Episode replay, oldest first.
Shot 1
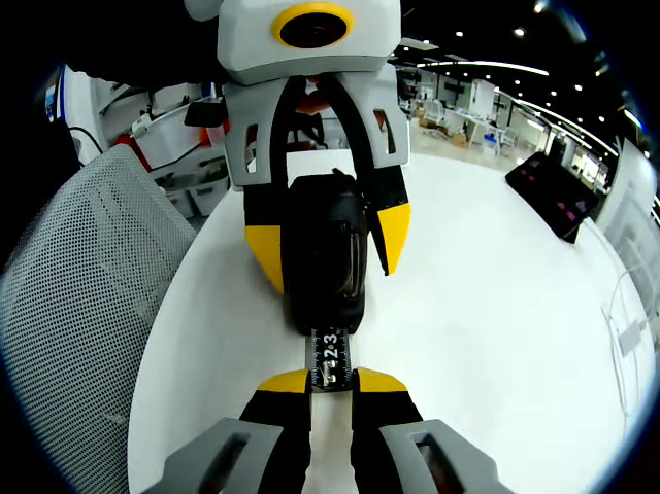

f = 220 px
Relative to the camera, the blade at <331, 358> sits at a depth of 12.0 centimetres.
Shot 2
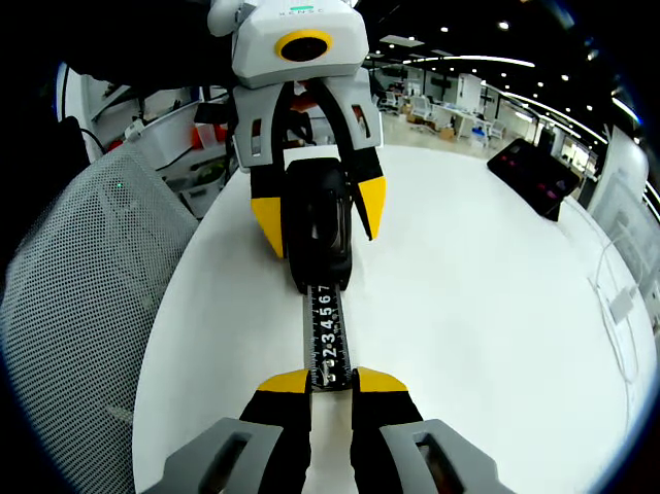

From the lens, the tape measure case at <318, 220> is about 14.3 centimetres away.
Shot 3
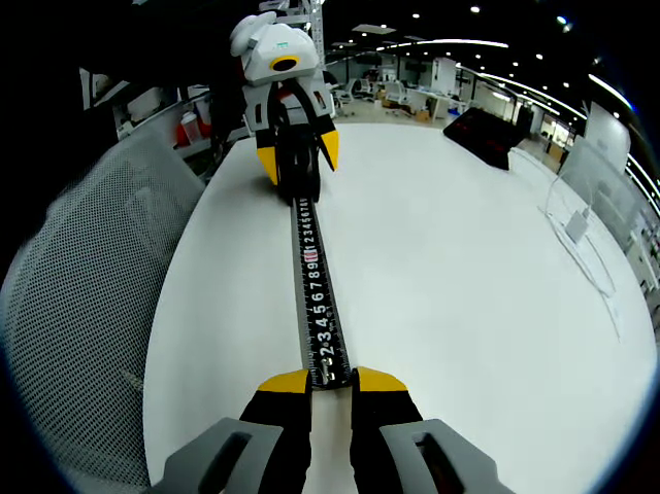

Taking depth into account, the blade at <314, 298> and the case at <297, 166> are 15.4 centimetres apart.
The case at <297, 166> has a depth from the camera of 22.6 centimetres.
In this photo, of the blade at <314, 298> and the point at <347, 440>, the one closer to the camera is the point at <347, 440>.
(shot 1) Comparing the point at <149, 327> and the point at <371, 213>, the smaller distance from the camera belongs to the point at <371, 213>.
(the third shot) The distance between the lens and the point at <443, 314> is 14.3 centimetres.
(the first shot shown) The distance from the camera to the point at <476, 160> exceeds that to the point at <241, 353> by 229.7 centimetres.
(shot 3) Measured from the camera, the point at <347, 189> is 26.2 centimetres away.
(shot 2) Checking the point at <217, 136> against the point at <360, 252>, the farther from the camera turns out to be the point at <217, 136>.
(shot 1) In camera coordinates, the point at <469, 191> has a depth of 31.2 centimetres.
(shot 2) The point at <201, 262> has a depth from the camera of 20.0 centimetres.
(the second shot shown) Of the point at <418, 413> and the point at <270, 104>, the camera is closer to the point at <418, 413>.
